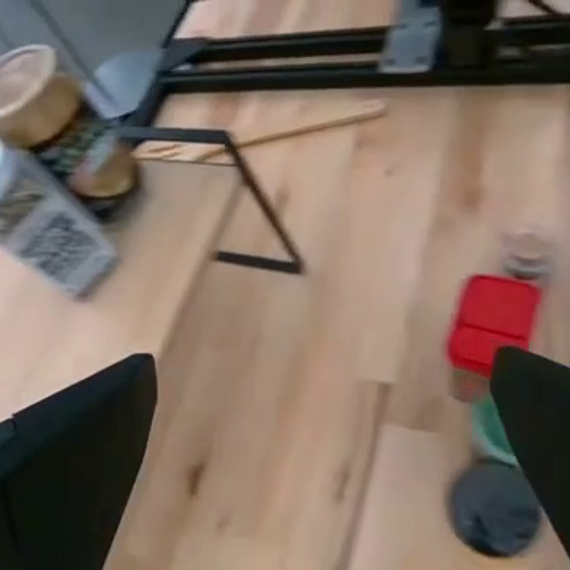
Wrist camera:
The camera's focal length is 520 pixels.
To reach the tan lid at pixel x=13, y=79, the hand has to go left.
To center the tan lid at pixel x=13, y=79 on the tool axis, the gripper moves 160 millimetres left and 69 millimetres up.
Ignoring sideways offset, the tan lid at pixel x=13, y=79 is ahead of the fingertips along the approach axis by 211 millimetres.
